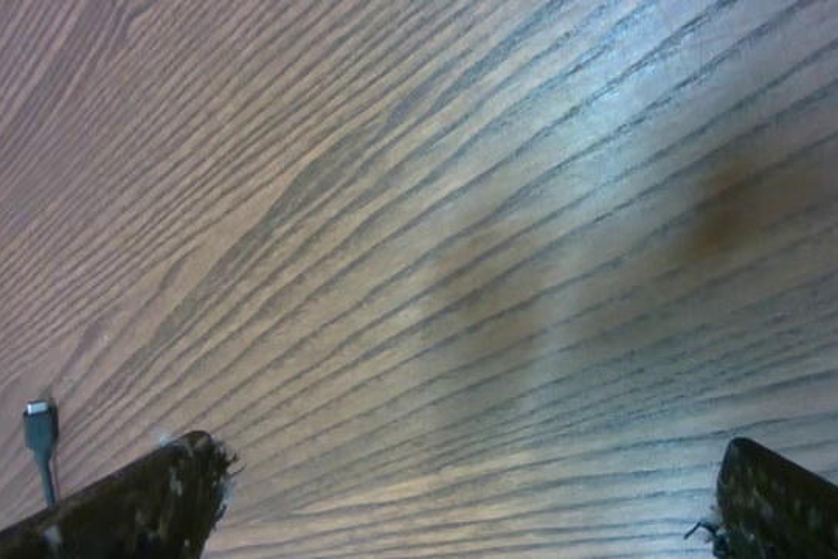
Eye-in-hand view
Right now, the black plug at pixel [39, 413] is 303 millimetres from the gripper tips.
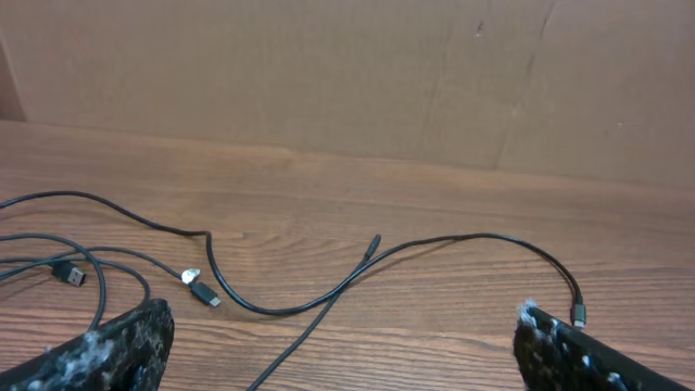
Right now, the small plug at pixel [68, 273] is 320 millimetres from the gripper tips.
